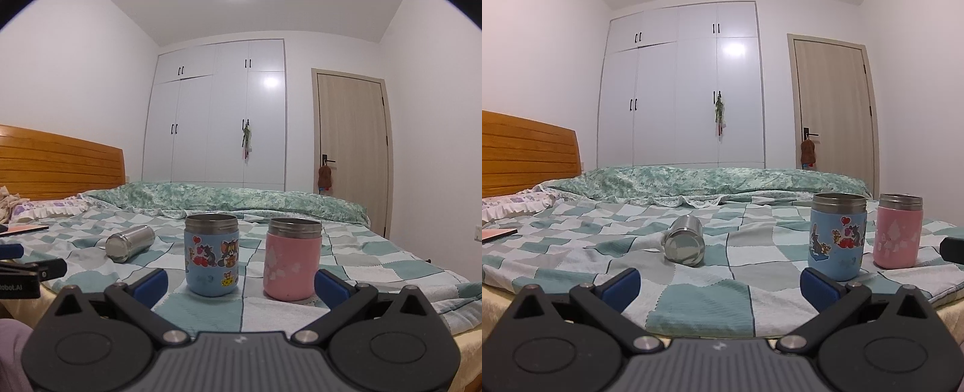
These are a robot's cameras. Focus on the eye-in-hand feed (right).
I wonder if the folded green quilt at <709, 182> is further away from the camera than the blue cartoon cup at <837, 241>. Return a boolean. True
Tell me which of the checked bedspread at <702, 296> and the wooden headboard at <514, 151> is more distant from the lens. The wooden headboard.
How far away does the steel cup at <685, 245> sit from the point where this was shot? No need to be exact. 0.4 meters.
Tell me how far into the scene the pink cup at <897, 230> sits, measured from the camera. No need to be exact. 0.3 meters.
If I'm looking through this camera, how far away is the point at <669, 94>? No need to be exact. 2.3 meters.
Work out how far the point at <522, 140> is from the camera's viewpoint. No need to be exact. 1.3 meters.
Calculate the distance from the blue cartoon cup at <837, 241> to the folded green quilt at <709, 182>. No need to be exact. 0.9 meters.
